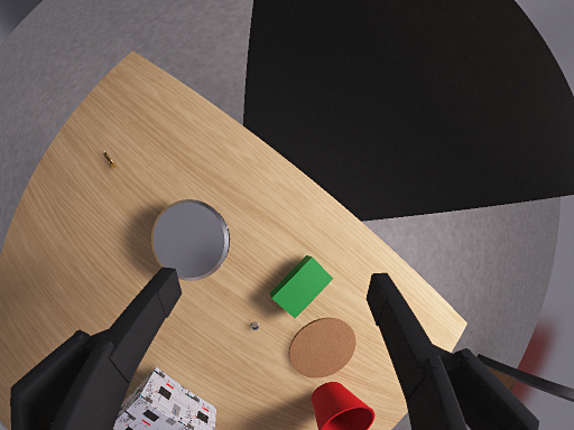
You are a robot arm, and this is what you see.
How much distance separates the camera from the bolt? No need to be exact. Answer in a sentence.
Seen from the camera, the bolt lies at a depth of 23 cm.

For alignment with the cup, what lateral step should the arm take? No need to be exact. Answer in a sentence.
With respect to the gripper tips, the lateral displacement of the cup is 7 cm to the right.

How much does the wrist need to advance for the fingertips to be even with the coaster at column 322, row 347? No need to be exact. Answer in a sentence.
Depth-wise, along the approach, the coaster lies in front of the fingers by 10 cm.

